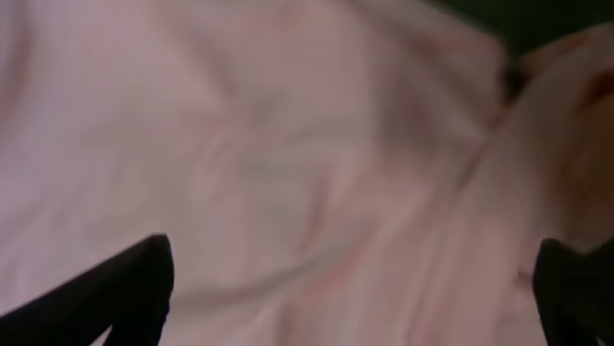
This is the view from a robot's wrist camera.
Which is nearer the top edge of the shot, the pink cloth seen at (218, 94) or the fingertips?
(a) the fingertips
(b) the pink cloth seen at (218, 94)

b

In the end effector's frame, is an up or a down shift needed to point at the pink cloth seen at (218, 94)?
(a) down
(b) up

a

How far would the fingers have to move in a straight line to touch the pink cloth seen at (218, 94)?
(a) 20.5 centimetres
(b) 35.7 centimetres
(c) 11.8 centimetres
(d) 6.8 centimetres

a

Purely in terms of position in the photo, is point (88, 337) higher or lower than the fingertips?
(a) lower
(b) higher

a

